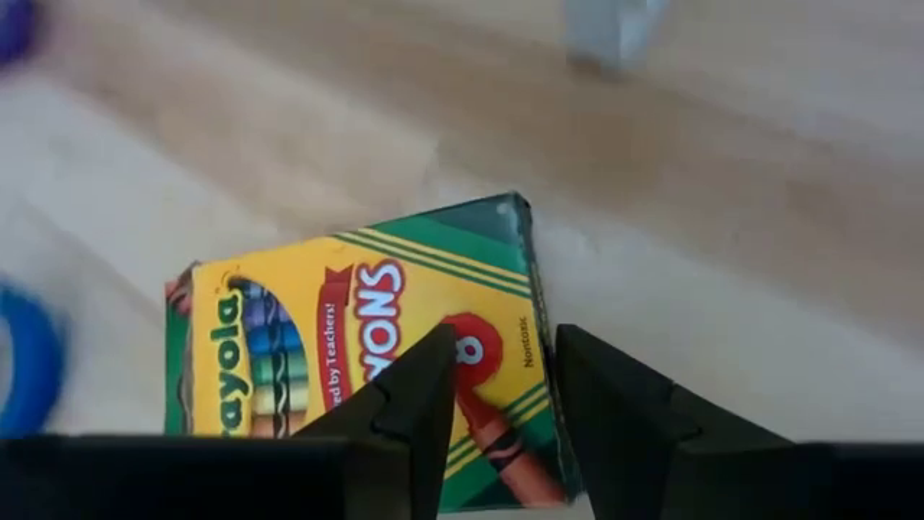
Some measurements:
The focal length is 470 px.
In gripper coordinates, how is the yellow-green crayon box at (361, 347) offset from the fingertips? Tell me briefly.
It's 3.4 cm to the left, 0.2 cm down and 0.0 cm forward.

